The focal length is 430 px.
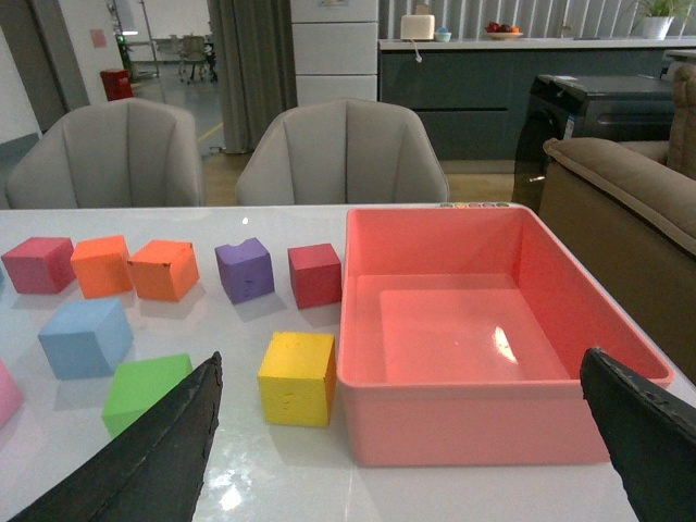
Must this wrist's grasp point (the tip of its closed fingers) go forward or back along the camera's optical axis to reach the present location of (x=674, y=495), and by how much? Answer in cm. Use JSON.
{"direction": "back", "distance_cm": 2.6}

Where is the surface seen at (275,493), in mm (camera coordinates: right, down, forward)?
(-60, 185, 350)

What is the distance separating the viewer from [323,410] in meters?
0.389

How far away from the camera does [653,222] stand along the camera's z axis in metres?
1.028

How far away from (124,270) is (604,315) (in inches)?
22.85

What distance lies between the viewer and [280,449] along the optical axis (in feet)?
1.265

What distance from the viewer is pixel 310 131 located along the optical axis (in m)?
1.040

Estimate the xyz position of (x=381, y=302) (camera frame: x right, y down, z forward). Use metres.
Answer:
(0.042, 0.048, 0.569)

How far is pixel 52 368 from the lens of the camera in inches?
17.80

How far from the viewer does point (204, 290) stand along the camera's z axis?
612 millimetres

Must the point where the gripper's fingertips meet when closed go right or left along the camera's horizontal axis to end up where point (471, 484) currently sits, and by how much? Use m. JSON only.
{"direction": "right", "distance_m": 0.093}

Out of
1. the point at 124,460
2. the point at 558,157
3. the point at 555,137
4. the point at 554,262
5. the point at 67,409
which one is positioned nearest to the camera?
the point at 124,460

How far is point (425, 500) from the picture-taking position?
1.122 ft

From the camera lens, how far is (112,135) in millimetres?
1048

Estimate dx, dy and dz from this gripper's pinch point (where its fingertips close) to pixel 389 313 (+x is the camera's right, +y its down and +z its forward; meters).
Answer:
(0.044, 0.038, 0.450)

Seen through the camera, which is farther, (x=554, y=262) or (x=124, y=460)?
(x=554, y=262)

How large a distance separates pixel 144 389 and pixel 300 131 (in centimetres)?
79.9

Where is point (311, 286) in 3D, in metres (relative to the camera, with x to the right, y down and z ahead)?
(-0.047, 0.026, 0.552)

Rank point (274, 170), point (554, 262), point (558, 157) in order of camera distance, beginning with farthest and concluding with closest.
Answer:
point (558, 157), point (274, 170), point (554, 262)

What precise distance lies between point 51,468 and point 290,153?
0.809m

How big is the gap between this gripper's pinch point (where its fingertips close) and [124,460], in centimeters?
5.5

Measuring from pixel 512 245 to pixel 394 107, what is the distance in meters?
0.583

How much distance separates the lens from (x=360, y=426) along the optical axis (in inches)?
13.07

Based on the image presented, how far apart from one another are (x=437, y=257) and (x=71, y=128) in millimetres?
946

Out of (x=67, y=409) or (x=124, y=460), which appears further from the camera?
(x=67, y=409)

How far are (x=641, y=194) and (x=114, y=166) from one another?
1320 millimetres

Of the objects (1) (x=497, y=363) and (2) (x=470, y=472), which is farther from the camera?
(1) (x=497, y=363)
